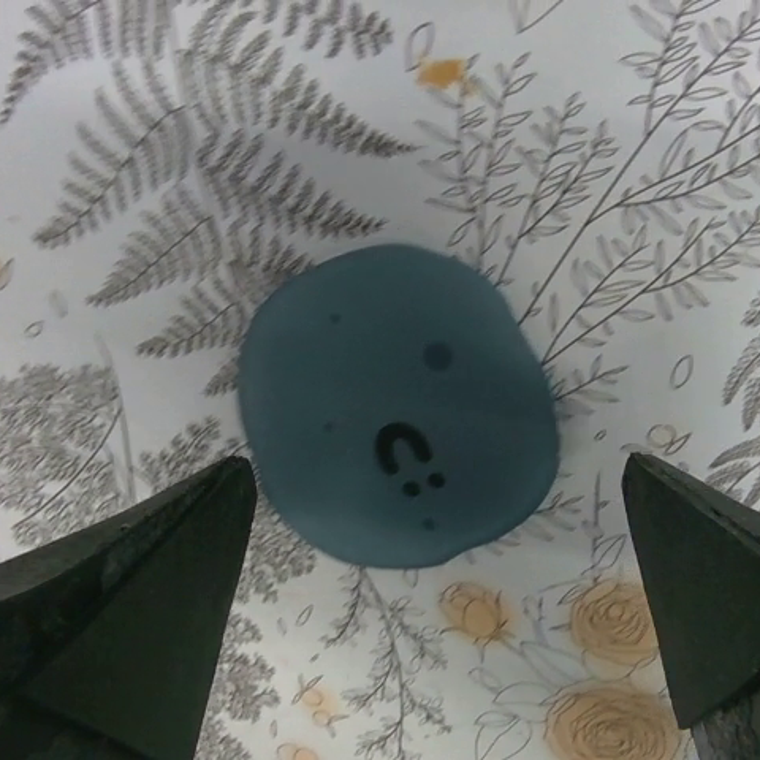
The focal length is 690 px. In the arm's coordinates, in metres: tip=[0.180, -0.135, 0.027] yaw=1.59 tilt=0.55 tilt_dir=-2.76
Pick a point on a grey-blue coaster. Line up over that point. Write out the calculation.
Grey-blue coaster: at (395, 395)
Spot straight below the gripper: (458, 429)
Offset right in the image ≈ -0.016 m
Offset up in the image ≈ 0.008 m
Image right, in the arm's axes = (cos(yaw), sin(yaw)) = (cos(1.59), sin(1.59)) = (-0.019, 1.000)
Image up, in the arm's axes = (-sin(yaw), cos(yaw)) = (-1.000, -0.019)
Move = offset right * image right + offset up * image up = -0.016 * (-0.019, 1.000) + 0.008 * (-1.000, -0.019) = (-0.008, -0.016) m
New position = tip + move = (0.180, -0.135) + (-0.008, -0.016) = (0.172, -0.151) m
Length of the move = sqrt((-0.008)^2 + (-0.016)^2) = 0.018 m
Lined up already (within 0.02 m)? 0.018 < 0.02, so yes
